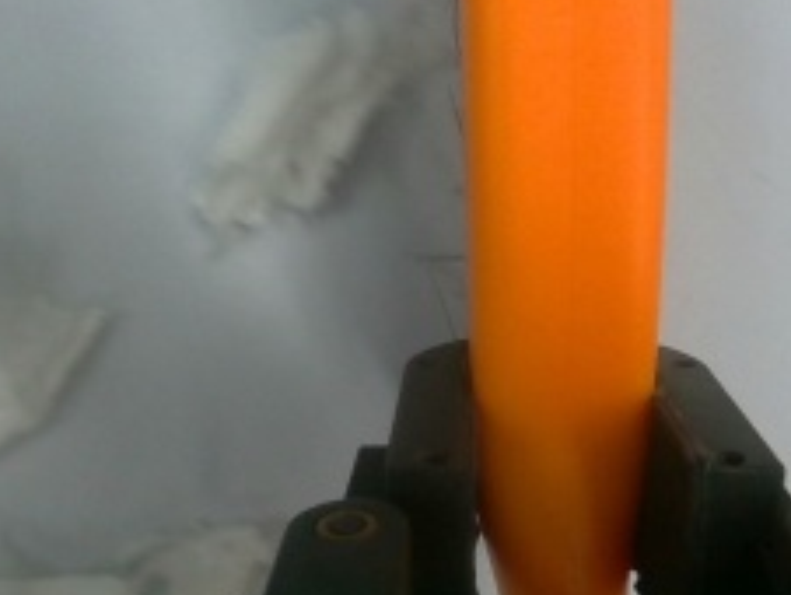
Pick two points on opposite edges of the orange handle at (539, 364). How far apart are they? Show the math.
Actual size ≈ 2.1 cm
Edges: (474, 364), (652, 364)
Size in pixels = 652 - 474 = 178 px
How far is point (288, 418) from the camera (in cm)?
14.9
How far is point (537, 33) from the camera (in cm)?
7.6
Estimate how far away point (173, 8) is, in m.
0.14
